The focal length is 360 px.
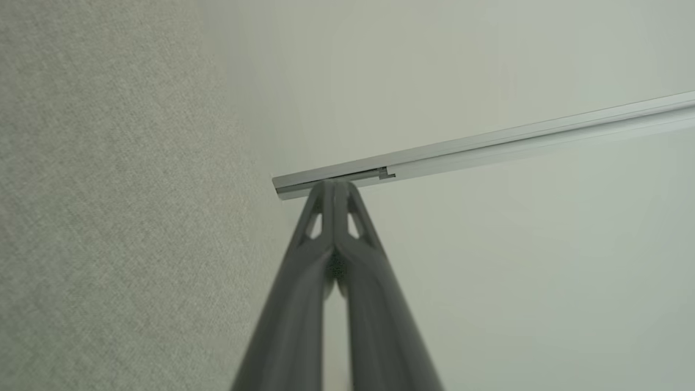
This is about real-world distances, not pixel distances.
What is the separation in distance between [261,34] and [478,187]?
530 millimetres

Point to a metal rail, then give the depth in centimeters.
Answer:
[573, 126], 68.1 centimeters

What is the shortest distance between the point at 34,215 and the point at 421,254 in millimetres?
783

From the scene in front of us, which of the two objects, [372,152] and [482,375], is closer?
[372,152]

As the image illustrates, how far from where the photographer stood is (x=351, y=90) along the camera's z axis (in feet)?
2.197

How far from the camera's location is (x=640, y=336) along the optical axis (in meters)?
0.935

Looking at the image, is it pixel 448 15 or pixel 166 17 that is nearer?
pixel 166 17

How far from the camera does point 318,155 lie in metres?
0.745

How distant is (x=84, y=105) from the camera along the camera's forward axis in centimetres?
18.6

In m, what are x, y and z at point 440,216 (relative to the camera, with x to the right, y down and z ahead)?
(0.206, 0.045, 0.805)

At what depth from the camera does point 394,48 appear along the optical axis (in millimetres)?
626

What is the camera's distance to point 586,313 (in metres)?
0.910

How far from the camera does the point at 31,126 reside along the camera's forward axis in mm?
157

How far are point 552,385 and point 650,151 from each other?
71.9 cm

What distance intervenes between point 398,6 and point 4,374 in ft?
2.104

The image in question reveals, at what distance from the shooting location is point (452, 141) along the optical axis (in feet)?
2.326

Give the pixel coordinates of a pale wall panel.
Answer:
(536, 279)

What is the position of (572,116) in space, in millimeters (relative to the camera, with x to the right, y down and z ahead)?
(424, -150, 664)

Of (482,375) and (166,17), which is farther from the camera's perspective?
(482,375)
